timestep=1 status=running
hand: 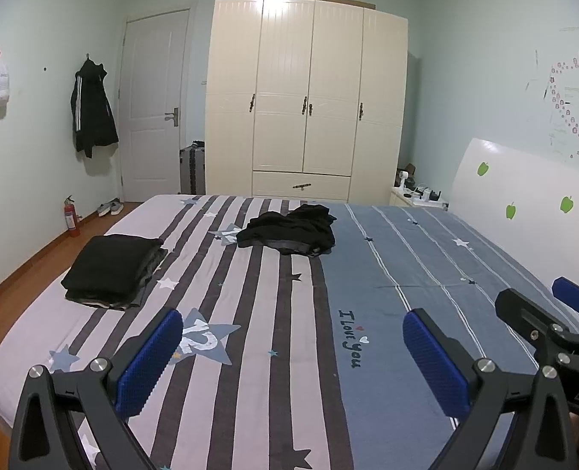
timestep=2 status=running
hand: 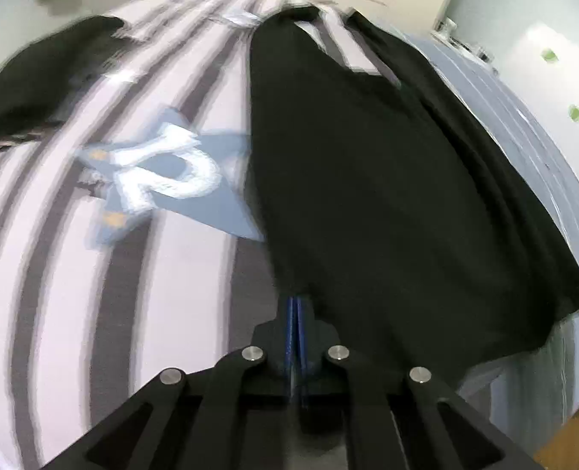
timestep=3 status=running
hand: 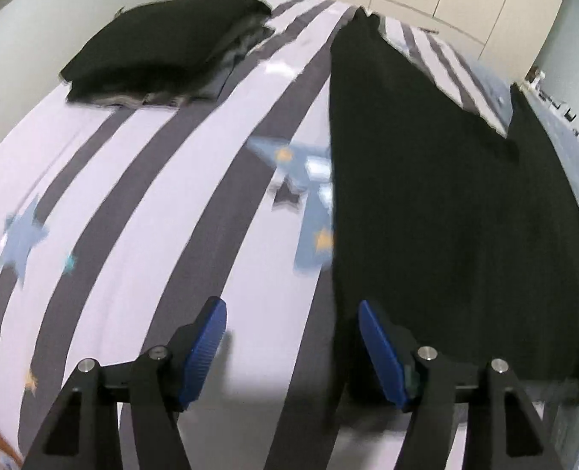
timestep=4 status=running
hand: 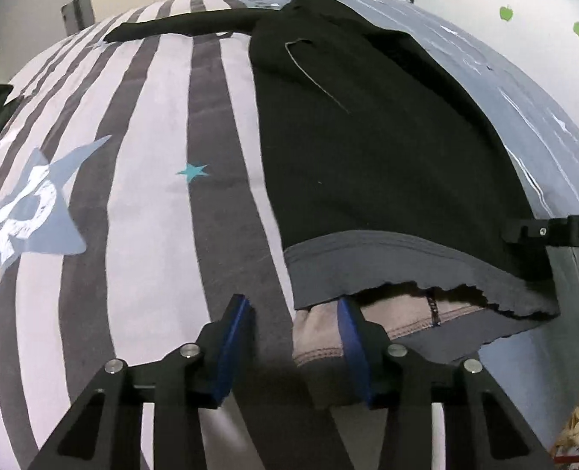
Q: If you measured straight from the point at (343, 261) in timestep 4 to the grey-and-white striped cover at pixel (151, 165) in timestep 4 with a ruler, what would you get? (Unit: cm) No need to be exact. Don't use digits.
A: Sixteen centimetres.
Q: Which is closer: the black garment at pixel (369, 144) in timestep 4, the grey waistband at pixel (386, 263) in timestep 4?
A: The grey waistband.
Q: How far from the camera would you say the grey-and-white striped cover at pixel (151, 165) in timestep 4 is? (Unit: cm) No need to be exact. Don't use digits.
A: Eighteen centimetres.
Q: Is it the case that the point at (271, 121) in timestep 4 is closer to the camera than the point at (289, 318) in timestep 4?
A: No.
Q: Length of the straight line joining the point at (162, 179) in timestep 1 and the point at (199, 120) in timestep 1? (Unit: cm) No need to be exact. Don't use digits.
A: Seventy-one centimetres.
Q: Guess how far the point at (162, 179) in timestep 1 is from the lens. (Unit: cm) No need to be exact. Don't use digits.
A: Two hundred forty-four centimetres.
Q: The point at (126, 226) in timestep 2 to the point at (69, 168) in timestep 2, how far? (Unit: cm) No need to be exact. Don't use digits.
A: Fourteen centimetres.
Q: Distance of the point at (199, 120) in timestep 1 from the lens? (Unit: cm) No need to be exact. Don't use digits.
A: Two hundred twenty-three centimetres.
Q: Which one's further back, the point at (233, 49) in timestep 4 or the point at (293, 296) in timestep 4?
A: The point at (233, 49) in timestep 4.
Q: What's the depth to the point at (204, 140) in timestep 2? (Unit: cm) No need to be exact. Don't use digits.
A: Twenty-seven centimetres.
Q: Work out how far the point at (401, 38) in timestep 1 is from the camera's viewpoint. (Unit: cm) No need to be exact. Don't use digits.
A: One hundred fifty-one centimetres.
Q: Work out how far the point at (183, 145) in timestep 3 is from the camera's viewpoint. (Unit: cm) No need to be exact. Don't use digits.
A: Twenty-four centimetres.
